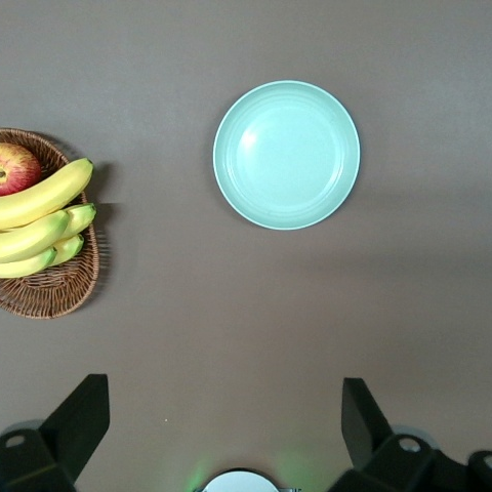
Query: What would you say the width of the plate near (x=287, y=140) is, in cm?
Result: 19.8cm
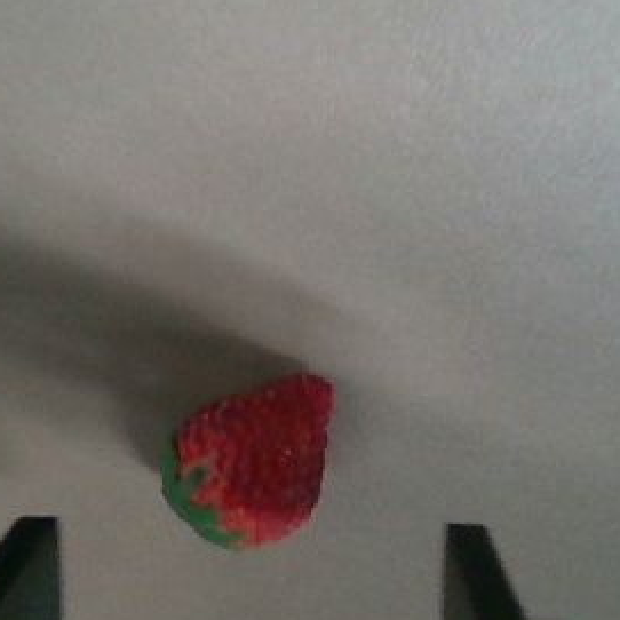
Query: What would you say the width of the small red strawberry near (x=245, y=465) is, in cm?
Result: 3.0cm
